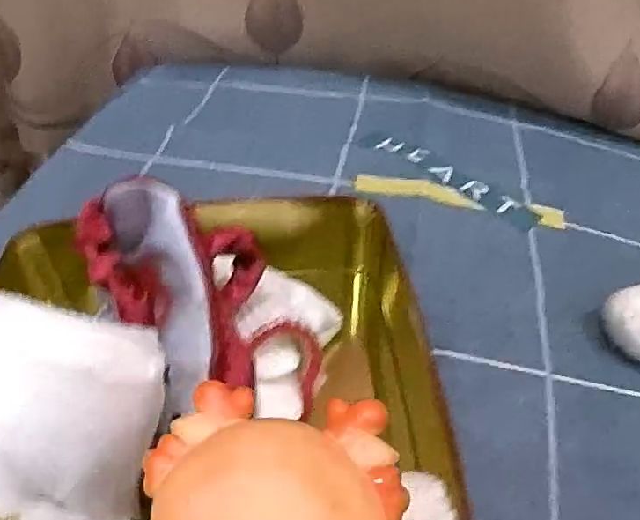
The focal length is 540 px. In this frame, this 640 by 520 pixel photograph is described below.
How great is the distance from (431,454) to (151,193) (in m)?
0.120

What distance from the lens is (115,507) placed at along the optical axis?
12.8 centimetres

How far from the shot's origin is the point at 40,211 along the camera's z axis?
0.303 m

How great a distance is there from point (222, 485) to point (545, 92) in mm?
418

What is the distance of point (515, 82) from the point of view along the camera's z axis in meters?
0.411

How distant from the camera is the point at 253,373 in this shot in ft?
0.565

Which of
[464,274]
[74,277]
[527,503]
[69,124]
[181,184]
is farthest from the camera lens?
[69,124]

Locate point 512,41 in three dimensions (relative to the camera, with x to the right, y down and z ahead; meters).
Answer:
(0.151, -0.177, 0.384)

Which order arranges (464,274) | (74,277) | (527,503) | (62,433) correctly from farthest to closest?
(464,274) > (74,277) > (527,503) > (62,433)

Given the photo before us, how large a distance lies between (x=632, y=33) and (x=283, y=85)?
0.952ft

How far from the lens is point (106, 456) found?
0.400 feet

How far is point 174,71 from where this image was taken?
0.468m

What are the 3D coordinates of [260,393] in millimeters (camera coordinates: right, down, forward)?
(-20, 45, 177)

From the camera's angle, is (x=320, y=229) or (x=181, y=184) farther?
(x=181, y=184)

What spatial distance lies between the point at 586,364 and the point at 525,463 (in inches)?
2.79

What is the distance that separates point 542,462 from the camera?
201 mm

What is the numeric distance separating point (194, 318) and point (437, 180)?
23.5 centimetres

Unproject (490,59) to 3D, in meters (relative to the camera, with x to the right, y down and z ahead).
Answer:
(0.138, -0.167, 0.404)

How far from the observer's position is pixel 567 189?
0.355m

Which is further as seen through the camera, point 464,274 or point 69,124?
point 69,124

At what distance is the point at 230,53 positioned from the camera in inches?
18.29

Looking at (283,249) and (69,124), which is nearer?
(283,249)

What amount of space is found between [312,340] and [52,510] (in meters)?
0.103
